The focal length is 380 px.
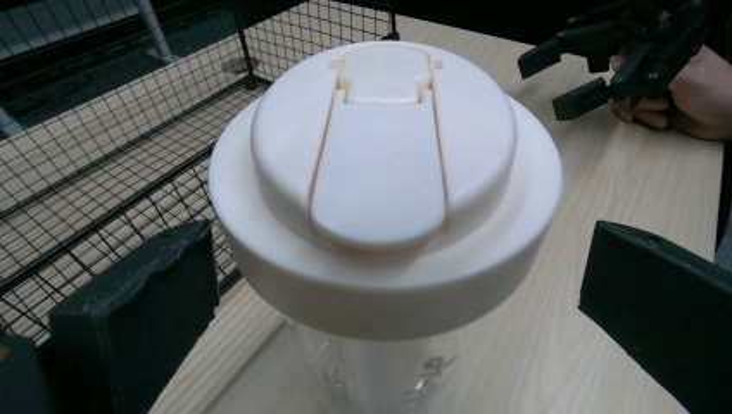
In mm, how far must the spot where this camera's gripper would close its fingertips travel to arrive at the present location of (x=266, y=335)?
158

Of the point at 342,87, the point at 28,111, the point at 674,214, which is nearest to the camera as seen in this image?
the point at 342,87

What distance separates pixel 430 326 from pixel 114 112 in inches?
18.70

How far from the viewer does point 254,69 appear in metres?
0.48

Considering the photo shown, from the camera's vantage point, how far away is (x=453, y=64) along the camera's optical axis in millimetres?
85

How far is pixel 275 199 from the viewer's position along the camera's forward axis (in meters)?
0.06

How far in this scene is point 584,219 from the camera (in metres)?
0.29

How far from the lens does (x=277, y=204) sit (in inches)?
2.52

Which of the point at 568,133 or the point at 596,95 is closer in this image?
the point at 596,95

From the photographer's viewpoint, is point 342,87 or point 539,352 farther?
point 539,352

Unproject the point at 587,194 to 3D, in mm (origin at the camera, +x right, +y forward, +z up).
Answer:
(184, 306, 10)

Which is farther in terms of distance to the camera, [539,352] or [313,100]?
[539,352]

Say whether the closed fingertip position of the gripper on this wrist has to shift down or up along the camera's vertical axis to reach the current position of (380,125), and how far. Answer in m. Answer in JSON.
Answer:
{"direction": "up", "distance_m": 0.022}

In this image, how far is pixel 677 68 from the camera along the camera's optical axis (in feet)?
0.94

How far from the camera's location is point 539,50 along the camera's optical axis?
0.36 metres

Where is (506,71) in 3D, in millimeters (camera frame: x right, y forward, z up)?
(174, 453, 164)

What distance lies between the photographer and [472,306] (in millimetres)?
70

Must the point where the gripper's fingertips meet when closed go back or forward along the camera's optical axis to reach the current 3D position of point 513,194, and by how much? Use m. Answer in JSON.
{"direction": "back", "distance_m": 0.043}

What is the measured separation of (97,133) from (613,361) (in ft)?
1.60

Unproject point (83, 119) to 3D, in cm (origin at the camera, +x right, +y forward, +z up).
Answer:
(-31.1, 41.1, 9.6)

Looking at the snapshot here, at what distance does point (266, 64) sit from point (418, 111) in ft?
1.56

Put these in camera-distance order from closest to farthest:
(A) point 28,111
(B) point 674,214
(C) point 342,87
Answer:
1. (C) point 342,87
2. (B) point 674,214
3. (A) point 28,111

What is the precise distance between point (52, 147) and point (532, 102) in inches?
19.86

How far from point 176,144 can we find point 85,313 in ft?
1.19

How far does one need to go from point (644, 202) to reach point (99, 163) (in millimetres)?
485

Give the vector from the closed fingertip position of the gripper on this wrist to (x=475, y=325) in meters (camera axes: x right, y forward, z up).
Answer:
(0.058, 0.119, -0.067)

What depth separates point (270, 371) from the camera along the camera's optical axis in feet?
0.71
